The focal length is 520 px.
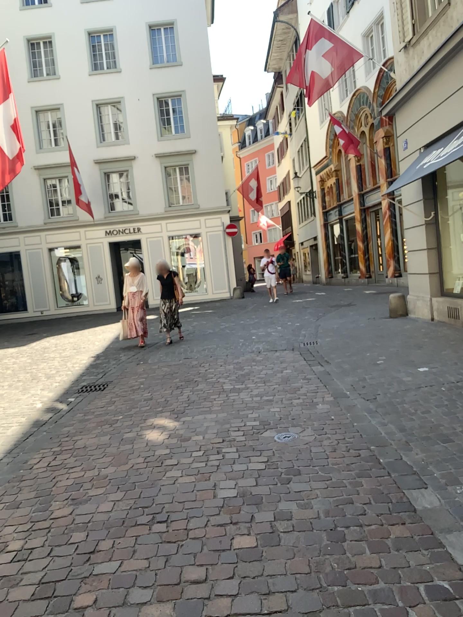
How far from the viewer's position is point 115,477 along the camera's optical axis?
11.1ft

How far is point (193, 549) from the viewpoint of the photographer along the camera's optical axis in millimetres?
2426

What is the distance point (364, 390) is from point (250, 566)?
9.63ft

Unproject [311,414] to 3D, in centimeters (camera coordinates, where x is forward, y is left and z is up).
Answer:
(439, -67, -91)

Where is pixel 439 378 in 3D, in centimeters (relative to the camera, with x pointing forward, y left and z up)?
(496, -198, -69)

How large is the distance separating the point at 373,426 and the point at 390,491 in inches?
43.3

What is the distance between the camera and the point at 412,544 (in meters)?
2.35

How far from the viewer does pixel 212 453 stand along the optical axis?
368 centimetres

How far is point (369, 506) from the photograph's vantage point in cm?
273

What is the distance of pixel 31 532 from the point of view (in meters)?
2.81

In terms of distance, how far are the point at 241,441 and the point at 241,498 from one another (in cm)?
96

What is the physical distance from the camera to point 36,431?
16.0 feet

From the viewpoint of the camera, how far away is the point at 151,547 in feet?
8.14

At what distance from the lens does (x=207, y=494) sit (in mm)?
3018

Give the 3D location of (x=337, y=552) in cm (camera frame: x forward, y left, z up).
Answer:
(233, -47, -110)
